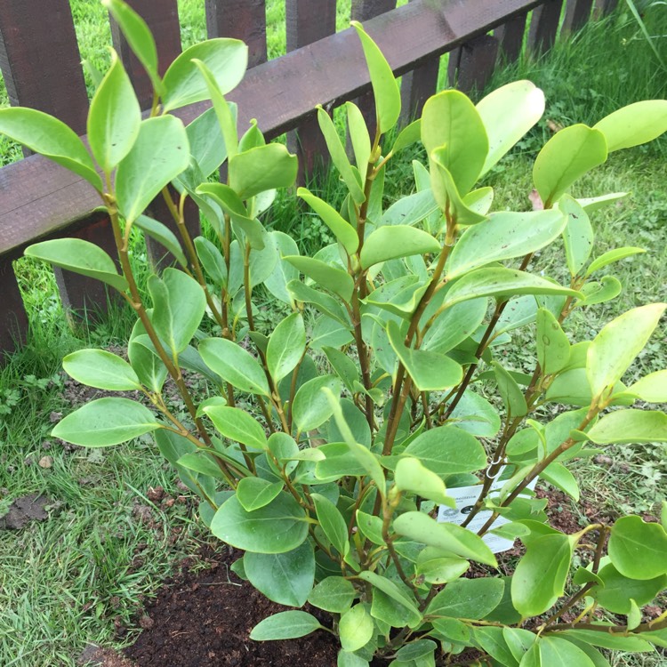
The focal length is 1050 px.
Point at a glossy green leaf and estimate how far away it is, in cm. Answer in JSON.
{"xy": [113, 116], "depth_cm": 73.4}
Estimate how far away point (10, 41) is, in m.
1.360
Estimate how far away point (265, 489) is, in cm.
90.0
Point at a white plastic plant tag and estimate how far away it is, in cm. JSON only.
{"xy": [481, 517], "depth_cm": 111.1}
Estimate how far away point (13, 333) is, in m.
1.514
